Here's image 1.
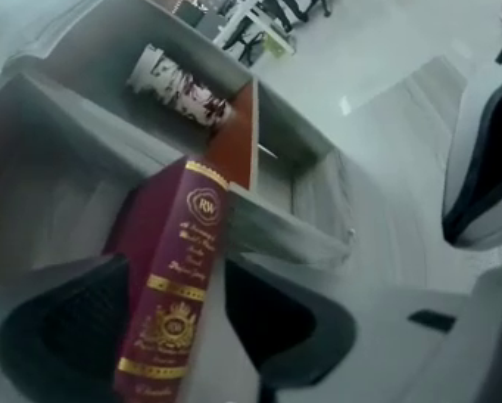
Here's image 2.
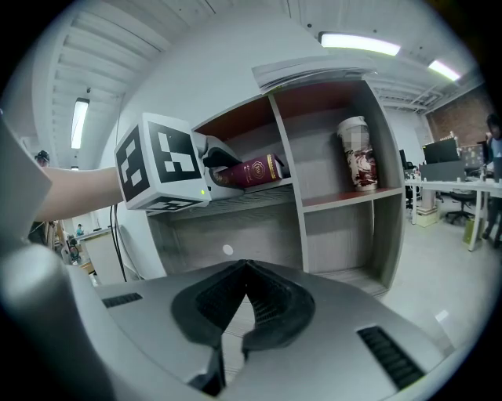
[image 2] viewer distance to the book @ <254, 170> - 20.0 cm
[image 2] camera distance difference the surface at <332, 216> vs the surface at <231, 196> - 12.4 cm
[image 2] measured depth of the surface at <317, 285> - 5.9 cm
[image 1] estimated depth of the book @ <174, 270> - 12.2 cm
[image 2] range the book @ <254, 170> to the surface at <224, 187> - 6.0 cm
